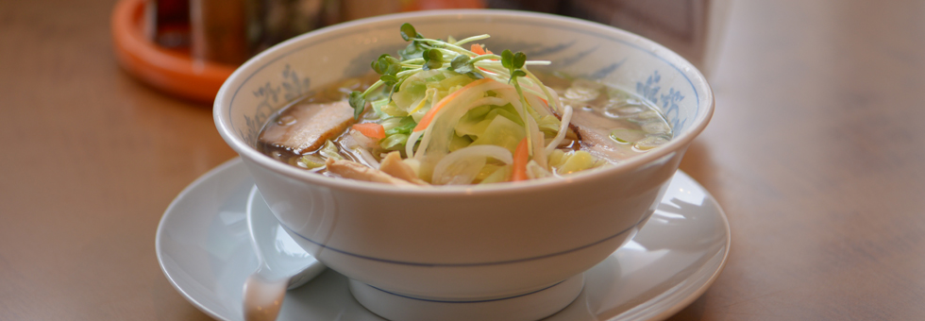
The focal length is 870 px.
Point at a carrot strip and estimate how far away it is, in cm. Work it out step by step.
Location: (444, 103)
Endpoints: (414, 127), (490, 78)
Apparent size = √((490 - 414)² + (127 - 78)²) = 90 px
True size ≈ 3.7 cm
Distance = focal length × true size / apparent size = 870 × 3.7 / 90 = 35.8 cm
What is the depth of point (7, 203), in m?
0.49
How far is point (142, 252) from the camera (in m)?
0.44
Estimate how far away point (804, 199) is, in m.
0.49
